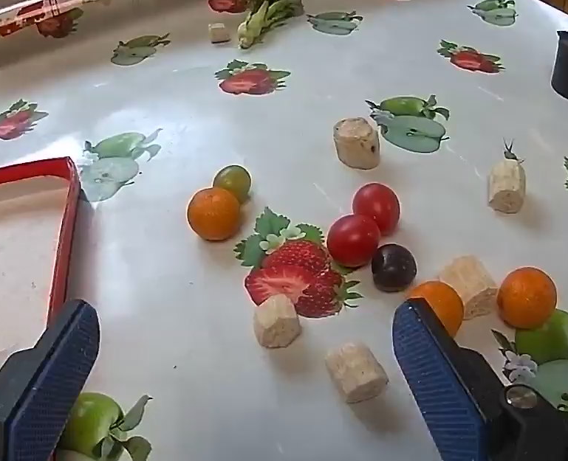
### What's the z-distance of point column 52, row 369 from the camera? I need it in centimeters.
8.5 cm

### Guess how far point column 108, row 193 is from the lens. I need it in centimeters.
34.1 cm

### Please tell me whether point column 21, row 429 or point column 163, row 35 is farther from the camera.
Point column 163, row 35

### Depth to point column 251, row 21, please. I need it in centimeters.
52.0 cm

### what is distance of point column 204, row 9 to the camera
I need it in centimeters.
61.2 cm

